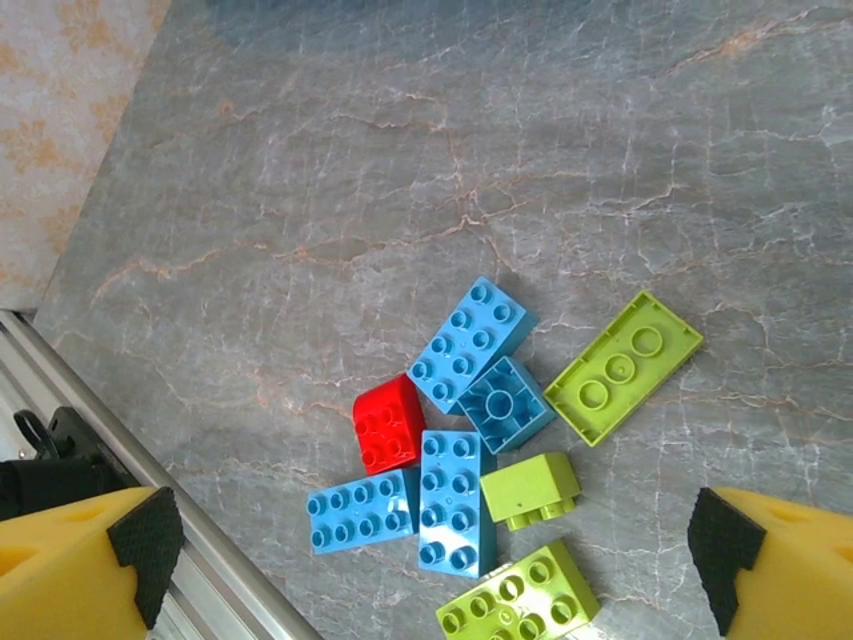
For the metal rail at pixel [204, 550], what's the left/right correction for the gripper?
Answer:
15.0 centimetres left
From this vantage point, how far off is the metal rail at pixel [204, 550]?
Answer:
approximately 34.0 centimetres
